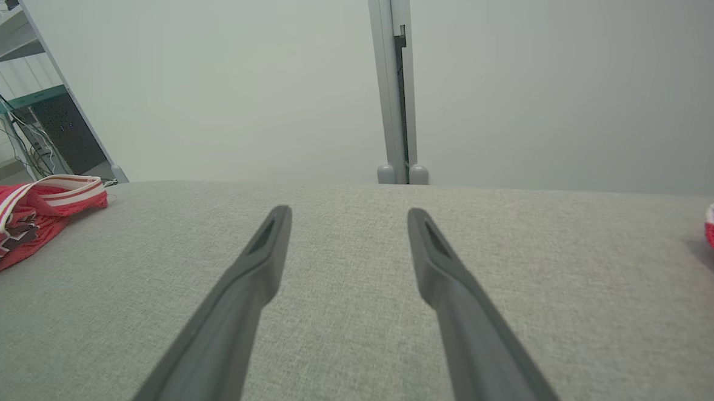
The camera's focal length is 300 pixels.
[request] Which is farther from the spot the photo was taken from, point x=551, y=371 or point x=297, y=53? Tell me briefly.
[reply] Point x=297, y=53 is the more distant one.
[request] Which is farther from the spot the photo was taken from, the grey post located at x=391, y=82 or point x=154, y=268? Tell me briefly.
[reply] The grey post located at x=391, y=82 is the more distant one.
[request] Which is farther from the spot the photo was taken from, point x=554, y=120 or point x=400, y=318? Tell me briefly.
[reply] Point x=554, y=120 is the more distant one.
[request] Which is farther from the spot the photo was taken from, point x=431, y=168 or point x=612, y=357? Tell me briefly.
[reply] Point x=431, y=168 is the more distant one.
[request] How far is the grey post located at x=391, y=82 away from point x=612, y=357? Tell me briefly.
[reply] About 20.0 inches.
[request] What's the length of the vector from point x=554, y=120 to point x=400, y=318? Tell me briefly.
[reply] Estimated: 18.8 inches.
